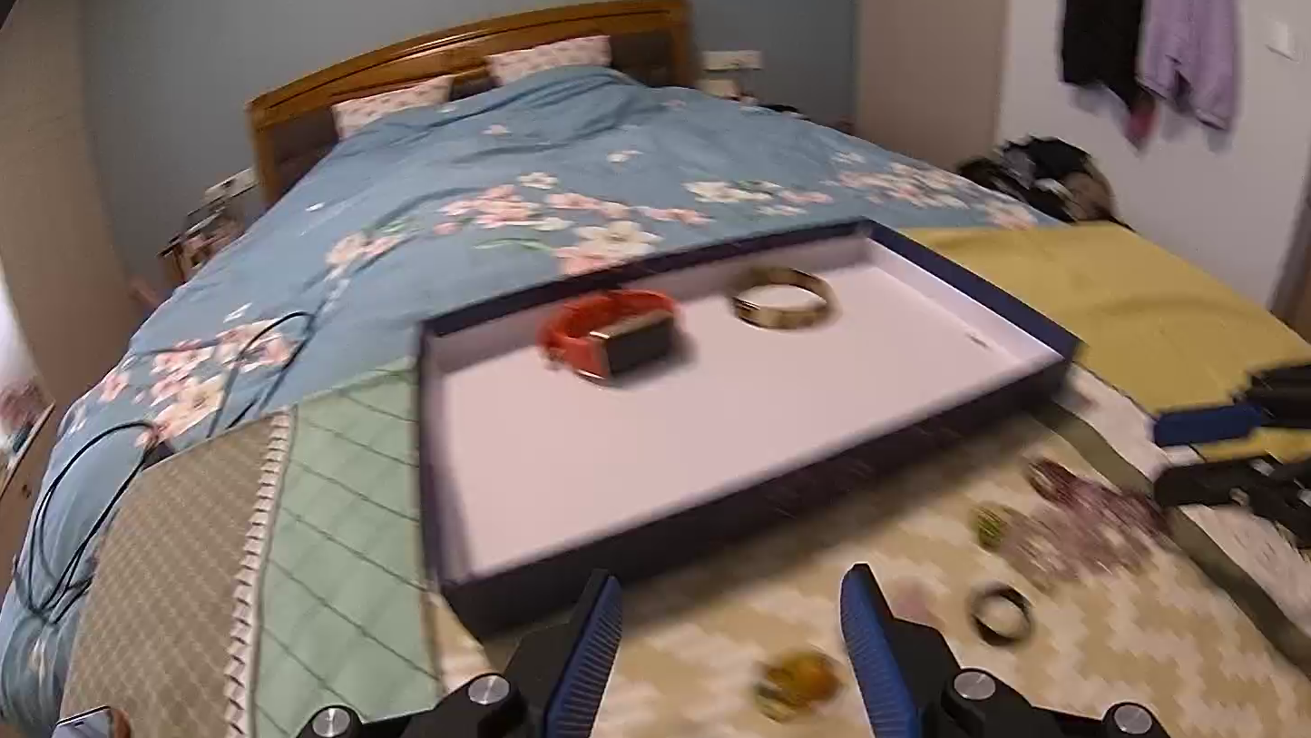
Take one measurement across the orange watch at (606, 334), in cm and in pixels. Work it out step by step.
True span ≈ 7.1 cm
Endpoints: (548, 358), (677, 306)
Span in pixels = √((677 − 548)² + (358 − 306)²) = 139 px
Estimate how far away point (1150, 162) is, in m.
1.16
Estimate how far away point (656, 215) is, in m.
0.66
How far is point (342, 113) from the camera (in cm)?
138.8
